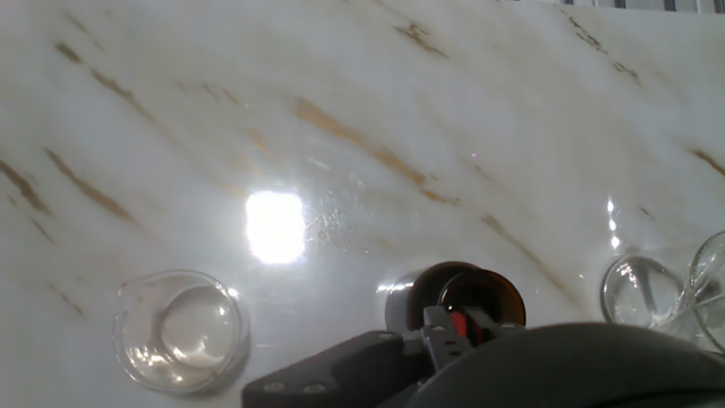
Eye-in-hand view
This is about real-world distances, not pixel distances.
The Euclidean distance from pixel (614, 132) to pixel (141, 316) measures 0.351 m.
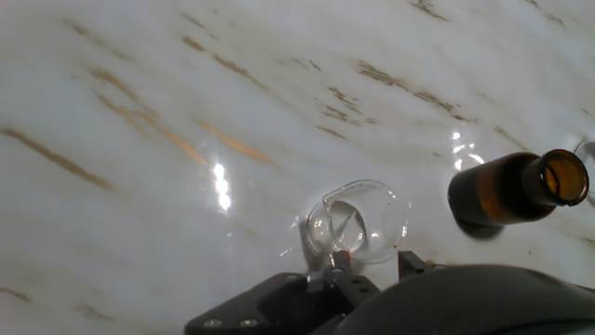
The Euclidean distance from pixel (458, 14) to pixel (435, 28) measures 0.035 m.
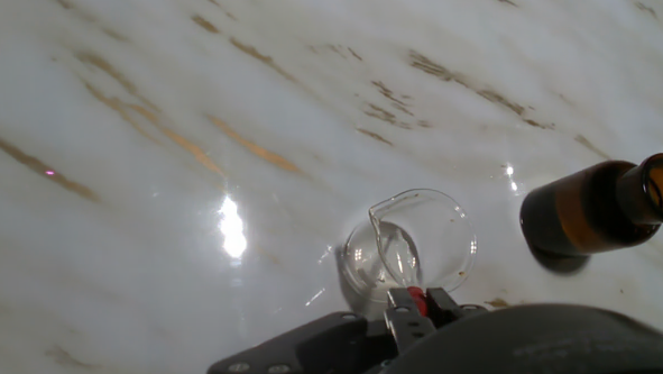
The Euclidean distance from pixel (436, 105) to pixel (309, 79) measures 0.099 m.
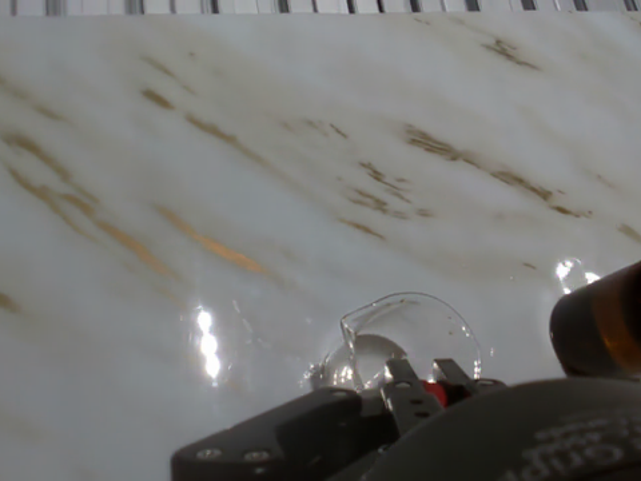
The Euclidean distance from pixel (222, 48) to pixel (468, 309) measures 0.215 m.
